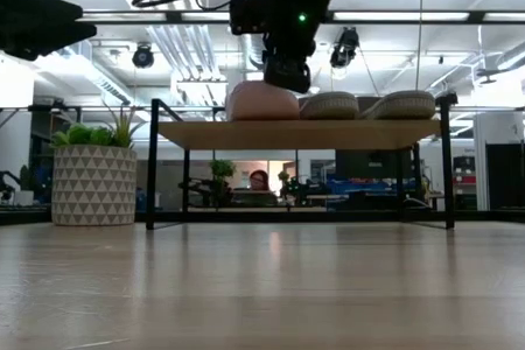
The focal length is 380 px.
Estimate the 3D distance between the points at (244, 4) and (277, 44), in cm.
6.3
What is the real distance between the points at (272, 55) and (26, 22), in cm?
25.2
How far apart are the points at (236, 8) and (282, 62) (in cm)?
9.0
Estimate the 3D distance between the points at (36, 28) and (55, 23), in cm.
1.8
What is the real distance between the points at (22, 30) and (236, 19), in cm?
21.8
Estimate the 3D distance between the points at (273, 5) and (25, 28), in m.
0.27
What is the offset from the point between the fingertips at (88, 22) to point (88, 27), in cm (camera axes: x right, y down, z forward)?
-1.4, -0.6, 3.0
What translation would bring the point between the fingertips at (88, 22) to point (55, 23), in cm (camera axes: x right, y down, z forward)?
-1.3, 1.7, -4.3
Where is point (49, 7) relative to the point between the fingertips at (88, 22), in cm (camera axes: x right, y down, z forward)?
-1.6, 0.3, -4.9
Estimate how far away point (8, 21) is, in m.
0.36
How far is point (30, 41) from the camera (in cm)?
45.5
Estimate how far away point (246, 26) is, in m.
0.44
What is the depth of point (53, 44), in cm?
45.5
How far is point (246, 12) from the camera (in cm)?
43.2
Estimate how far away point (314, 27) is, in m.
0.46
